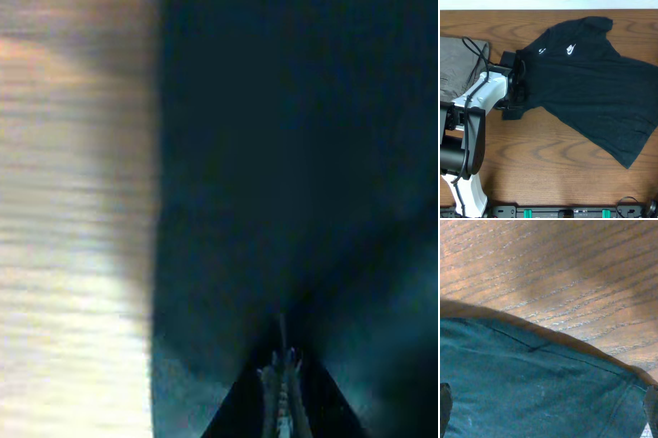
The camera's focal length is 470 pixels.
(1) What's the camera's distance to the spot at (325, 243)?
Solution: I'd estimate 3.4 inches.
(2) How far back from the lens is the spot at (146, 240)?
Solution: Roughly 3.6 inches from the viewpoint.
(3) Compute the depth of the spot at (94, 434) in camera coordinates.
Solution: Roughly 4.5 inches.
